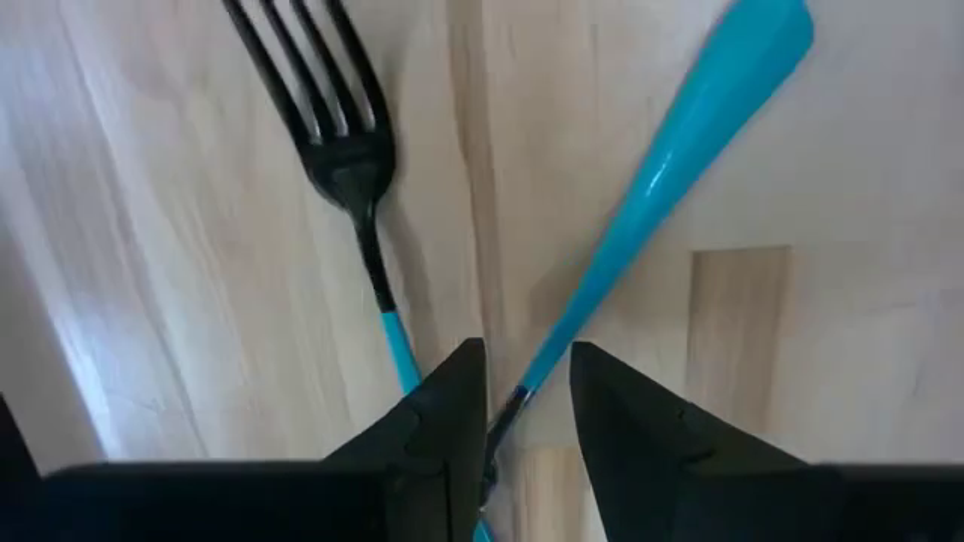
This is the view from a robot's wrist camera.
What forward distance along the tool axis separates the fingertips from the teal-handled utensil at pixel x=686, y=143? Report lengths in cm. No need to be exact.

1 cm

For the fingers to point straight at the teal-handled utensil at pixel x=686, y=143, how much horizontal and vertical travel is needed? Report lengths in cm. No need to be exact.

right 3 cm; up 5 cm

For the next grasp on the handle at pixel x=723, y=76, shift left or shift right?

right

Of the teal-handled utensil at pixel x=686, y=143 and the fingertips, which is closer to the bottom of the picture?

the fingertips

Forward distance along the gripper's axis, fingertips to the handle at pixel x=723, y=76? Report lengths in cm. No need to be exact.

1 cm

